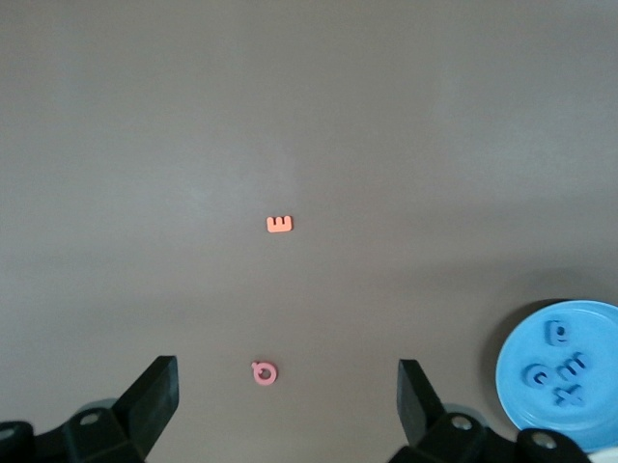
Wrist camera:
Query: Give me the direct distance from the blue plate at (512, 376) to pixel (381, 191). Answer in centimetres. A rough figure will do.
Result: 30 cm
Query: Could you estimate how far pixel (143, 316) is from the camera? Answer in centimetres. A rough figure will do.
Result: 54 cm
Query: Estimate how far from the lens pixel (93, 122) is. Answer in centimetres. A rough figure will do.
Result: 52 cm
